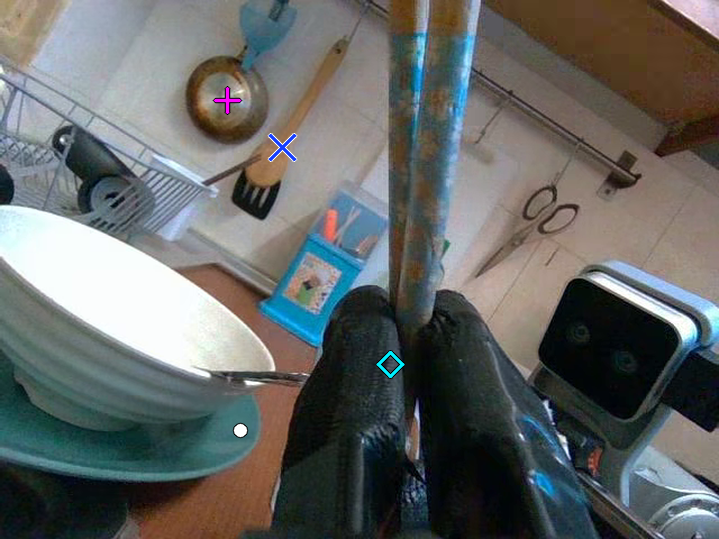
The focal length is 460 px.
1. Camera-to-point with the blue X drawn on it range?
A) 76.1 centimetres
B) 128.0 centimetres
A
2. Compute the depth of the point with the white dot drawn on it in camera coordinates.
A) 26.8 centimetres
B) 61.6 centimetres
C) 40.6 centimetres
A
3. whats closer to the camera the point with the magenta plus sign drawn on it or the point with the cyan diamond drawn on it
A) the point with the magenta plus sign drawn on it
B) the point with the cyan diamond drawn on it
B
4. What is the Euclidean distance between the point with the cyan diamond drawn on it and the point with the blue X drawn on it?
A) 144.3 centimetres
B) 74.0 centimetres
B
